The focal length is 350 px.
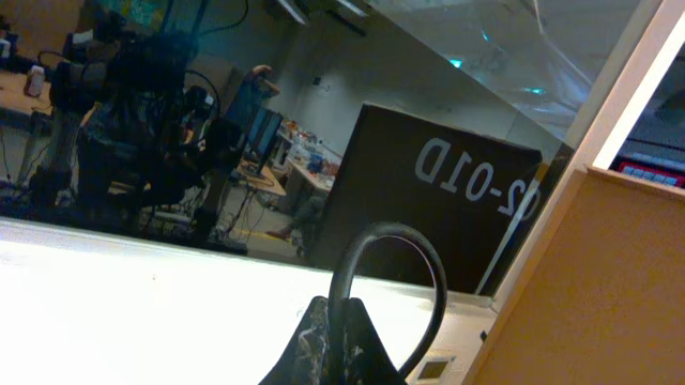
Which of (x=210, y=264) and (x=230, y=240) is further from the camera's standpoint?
(x=230, y=240)

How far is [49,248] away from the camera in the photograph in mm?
406

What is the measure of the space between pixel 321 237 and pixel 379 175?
0.154 m

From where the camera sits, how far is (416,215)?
707mm

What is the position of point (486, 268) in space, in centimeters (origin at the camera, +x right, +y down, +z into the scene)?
(36.3, 19.2, 87.9)

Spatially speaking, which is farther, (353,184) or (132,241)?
(353,184)

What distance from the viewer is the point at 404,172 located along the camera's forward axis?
0.656 m

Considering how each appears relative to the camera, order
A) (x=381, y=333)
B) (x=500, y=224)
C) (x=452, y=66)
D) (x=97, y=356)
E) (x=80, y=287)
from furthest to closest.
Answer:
(x=500, y=224) > (x=381, y=333) > (x=452, y=66) > (x=97, y=356) > (x=80, y=287)

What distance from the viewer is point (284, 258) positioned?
2.030ft

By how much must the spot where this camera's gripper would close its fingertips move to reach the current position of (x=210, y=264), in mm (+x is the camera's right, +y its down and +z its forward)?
(-194, 71, 414)

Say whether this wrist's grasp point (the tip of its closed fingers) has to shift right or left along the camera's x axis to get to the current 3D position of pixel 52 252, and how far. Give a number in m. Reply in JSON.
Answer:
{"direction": "left", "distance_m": 0.343}

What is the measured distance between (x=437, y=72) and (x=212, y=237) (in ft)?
1.615

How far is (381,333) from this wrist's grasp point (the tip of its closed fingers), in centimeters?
66.6

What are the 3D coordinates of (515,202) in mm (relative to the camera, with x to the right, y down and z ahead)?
(418, 23, 841)

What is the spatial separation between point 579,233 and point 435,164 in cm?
41.2

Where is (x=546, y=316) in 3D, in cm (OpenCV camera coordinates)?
(47.9, 28.9, 81.2)

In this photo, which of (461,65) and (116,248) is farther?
(461,65)

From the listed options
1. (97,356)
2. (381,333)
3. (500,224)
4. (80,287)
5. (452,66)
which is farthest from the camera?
(500,224)

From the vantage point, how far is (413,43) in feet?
1.986

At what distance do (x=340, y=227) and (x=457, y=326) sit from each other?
1.378ft

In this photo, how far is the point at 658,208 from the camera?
0.689 meters

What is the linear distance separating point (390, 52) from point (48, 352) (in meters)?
0.652

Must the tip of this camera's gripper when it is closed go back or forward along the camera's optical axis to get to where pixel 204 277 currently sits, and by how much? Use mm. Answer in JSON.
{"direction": "forward", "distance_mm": 402}

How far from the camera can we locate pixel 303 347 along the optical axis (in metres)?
0.066

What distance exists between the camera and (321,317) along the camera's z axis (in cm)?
7.9

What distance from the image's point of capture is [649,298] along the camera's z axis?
2.183 ft

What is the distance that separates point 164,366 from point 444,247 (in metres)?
0.577
